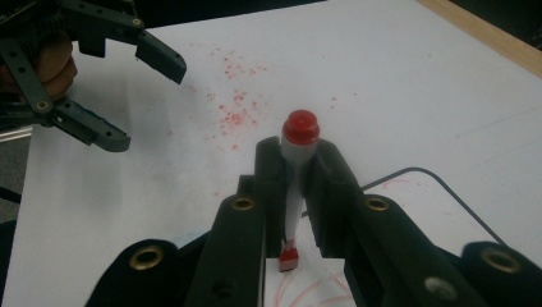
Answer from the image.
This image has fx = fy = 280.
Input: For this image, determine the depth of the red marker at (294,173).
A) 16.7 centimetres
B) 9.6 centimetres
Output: B) 9.6 centimetres
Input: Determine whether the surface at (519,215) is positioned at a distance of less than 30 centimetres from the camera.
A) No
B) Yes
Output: B) Yes
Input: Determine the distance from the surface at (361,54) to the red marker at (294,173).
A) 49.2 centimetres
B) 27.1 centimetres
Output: B) 27.1 centimetres
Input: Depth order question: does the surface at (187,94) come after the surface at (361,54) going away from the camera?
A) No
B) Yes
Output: A) No
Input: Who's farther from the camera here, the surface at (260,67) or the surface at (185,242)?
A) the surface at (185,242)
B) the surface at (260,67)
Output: B) the surface at (260,67)
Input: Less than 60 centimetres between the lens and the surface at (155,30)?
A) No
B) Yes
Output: B) Yes
